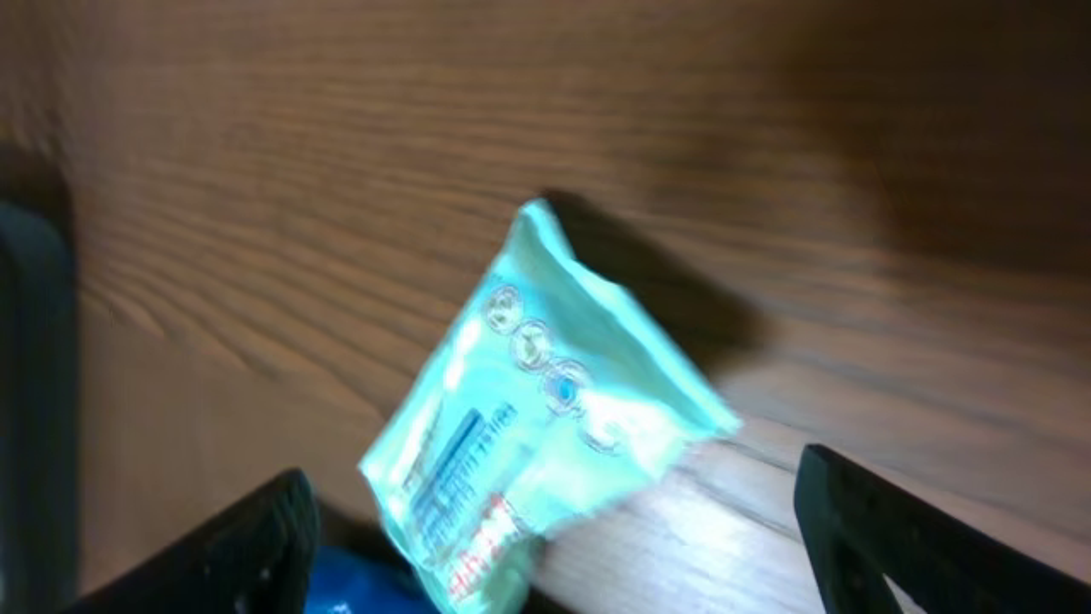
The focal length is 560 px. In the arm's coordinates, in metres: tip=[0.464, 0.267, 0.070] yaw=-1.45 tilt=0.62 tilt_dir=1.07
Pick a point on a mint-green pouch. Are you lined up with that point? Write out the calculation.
Mint-green pouch: at (558, 406)
Where the gripper would land if lowered vertically: (640, 431)
Gap right in the image: about -0.022 m
Gap up in the image: about 0.003 m
Image right, in the arm's axes = (cos(yaw), sin(yaw)) = (cos(-1.45), sin(-1.45)) = (0.121, -0.993)
Image up, in the arm's axes = (-sin(yaw), cos(yaw)) = (0.993, 0.121)
Move = gap right * image right + gap up * image up = -0.022 * (0.121, -0.993) + 0.003 * (0.993, 0.121) = (0.000, 0.022) m
New position = tip + move = (0.464, 0.267) + (0.000, 0.022) = (0.464, 0.289) m
Distance to move = sqrt(0.000^2 + 0.022^2) = 0.022 m
Lined up (within 0.02 m)? 0.022 >= 0.02, so no
